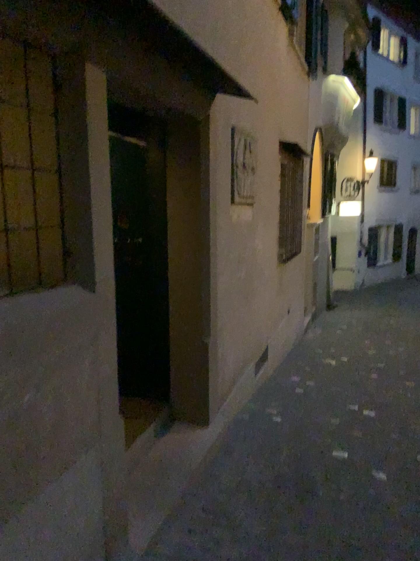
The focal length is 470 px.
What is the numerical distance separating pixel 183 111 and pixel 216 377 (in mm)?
1876

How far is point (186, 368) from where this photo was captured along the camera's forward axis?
3303 mm

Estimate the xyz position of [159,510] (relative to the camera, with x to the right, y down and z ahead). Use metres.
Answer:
(-0.26, 1.25, 2.47)

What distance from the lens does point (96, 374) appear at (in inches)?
73.8

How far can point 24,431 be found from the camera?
58.2 inches

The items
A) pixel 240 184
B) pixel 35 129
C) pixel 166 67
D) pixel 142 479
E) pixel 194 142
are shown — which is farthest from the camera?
pixel 240 184

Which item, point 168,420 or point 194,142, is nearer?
point 194,142

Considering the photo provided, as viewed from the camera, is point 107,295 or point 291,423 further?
point 291,423

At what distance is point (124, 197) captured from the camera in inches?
128

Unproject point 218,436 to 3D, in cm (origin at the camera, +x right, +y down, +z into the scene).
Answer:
(7, 118, 340)

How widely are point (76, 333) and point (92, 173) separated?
60 cm

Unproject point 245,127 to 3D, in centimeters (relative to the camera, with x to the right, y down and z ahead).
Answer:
(30, -124, 394)

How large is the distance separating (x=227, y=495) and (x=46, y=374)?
168 cm

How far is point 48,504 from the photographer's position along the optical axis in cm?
161

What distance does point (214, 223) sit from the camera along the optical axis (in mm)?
3301

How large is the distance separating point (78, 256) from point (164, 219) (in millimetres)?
1450

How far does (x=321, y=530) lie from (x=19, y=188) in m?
2.23

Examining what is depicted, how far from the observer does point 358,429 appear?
399 cm

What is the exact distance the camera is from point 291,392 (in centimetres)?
495

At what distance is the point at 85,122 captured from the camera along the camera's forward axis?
5.64 feet

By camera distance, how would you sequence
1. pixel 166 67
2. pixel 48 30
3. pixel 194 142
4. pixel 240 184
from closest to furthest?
pixel 48 30 → pixel 166 67 → pixel 194 142 → pixel 240 184

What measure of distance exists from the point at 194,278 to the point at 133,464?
126 centimetres

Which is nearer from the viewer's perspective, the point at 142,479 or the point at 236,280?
the point at 142,479
